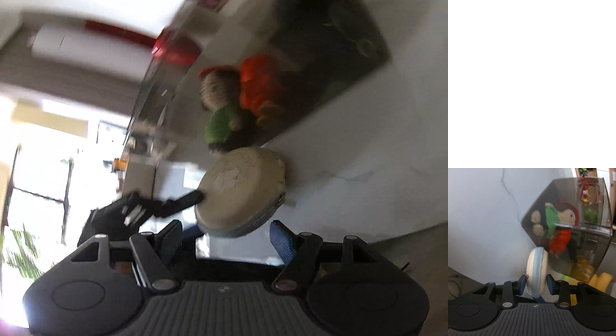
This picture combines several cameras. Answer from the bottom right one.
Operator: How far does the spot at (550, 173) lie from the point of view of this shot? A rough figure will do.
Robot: 0.2 m.
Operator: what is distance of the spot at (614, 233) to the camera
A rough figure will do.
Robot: 1.6 m.
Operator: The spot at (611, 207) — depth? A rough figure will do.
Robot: 1.3 m.
